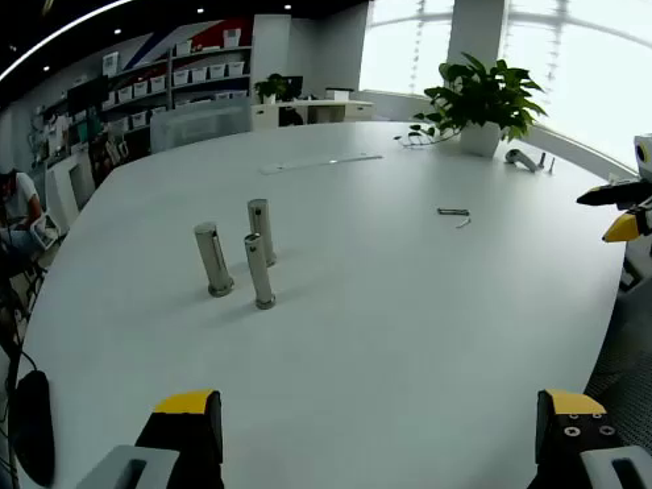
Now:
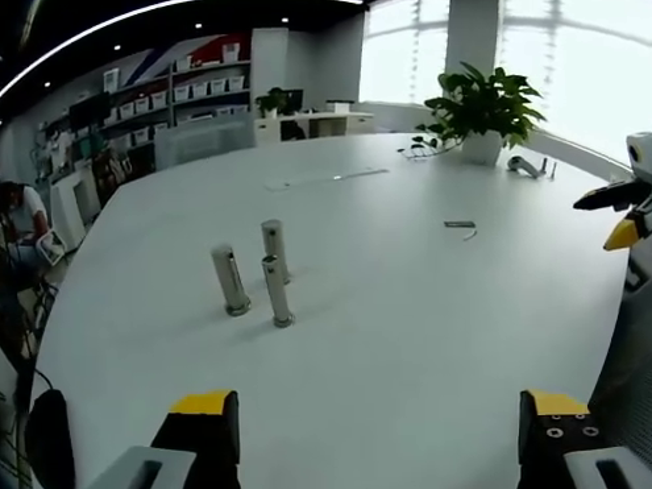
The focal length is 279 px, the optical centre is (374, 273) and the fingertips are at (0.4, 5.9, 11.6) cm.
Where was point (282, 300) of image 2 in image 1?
[265, 281]
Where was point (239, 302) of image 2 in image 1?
[222, 282]
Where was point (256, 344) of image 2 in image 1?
[239, 326]
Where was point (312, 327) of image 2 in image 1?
[298, 309]
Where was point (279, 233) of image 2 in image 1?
[265, 213]
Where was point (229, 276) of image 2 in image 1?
[213, 255]
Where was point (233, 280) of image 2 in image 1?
[217, 259]
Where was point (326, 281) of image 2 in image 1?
[315, 264]
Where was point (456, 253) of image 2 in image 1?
[451, 242]
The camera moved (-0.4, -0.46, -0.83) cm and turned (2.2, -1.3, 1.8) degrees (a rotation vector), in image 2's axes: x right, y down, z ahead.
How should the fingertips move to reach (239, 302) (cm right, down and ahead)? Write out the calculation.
Match in image 1: (222, 282)
Lens distortion: too large to triangulate
Depth ≈ 23.1 cm
Right of the camera ≈ -12.3 cm
Down from the camera ≈ 2.7 cm
Offset = (right, down, depth) - fingertips = (-12.3, 2.7, 23.1) - (0.4, 5.9, 11.6) = (-12.7, -3.2, 11.5) cm
Between the fingers? no
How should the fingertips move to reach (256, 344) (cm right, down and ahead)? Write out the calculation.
Match in image 1: (239, 326)
Lens distortion: too large to triangulate
Depth ≈ 20.8 cm
Right of the camera ≈ -9.7 cm
Down from the camera ≈ 5.8 cm
Offset = (right, down, depth) - fingertips = (-9.7, 5.8, 20.8) - (0.4, 5.9, 11.6) = (-10.1, -0.1, 9.2) cm
Between the fingers? no
